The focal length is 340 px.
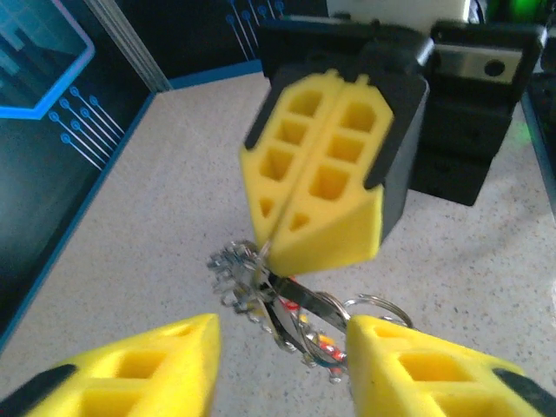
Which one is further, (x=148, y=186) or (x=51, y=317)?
(x=148, y=186)

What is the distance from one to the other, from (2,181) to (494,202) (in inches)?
27.92

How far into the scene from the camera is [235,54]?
29.90 inches

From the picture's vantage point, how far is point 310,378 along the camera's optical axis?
33.4cm

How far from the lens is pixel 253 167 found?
4.33 inches

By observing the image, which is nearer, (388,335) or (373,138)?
(388,335)

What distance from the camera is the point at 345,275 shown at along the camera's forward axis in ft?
1.26

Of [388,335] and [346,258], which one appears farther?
[346,258]

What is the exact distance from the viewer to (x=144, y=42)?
0.78 meters

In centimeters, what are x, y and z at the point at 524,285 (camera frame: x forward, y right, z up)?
(31.6, 23.3, -7.3)

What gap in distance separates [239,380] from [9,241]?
18.17 inches

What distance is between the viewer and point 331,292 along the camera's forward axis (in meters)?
0.38

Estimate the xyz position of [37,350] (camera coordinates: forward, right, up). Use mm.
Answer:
(474, -340, -202)

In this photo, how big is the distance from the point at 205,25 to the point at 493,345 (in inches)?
29.34

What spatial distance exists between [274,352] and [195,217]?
0.807 feet

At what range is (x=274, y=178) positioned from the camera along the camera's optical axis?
11.7 cm

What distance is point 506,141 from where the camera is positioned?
41.3 cm

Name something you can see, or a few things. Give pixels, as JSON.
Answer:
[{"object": "keyring", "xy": [376, 301]}]
